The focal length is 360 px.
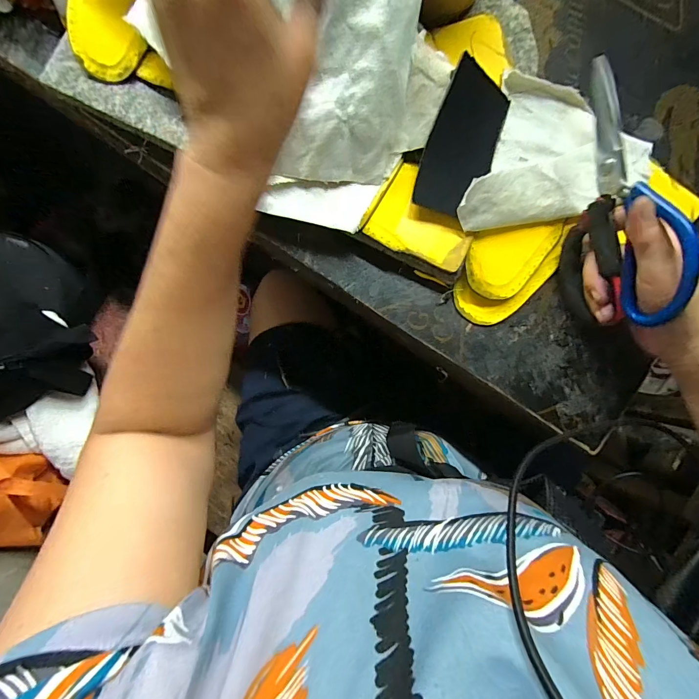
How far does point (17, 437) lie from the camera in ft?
1.52

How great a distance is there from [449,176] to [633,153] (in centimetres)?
18.7

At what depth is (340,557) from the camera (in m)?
0.20

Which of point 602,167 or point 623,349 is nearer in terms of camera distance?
point 602,167

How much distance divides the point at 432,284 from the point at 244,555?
0.26m

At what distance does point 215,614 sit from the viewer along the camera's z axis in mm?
167

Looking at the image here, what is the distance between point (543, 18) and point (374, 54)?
23.2cm

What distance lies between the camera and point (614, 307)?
11.23 inches

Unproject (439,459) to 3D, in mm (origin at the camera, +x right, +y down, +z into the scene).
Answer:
(97, 118, 388)

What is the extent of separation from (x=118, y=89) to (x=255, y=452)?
1.318 feet

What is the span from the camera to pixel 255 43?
0.17 m

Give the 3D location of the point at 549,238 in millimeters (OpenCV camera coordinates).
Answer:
(178, -99, 322)

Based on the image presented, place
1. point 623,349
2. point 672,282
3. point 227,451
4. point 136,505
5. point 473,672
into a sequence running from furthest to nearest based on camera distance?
point 227,451 > point 623,349 > point 672,282 > point 136,505 > point 473,672

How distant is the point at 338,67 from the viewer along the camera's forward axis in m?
0.26

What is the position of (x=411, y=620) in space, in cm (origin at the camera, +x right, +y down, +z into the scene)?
(3.1, 13.6, 18.1)

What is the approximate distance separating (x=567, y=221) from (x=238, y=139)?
0.949 feet

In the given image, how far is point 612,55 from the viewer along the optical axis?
1.149ft

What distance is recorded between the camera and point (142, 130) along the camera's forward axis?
1.033ft

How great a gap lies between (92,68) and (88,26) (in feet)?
0.10

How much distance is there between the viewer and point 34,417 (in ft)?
1.52

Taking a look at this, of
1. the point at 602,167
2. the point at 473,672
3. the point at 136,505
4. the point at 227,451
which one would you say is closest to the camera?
the point at 473,672

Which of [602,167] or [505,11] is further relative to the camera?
[505,11]

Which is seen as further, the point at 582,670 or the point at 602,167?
the point at 602,167
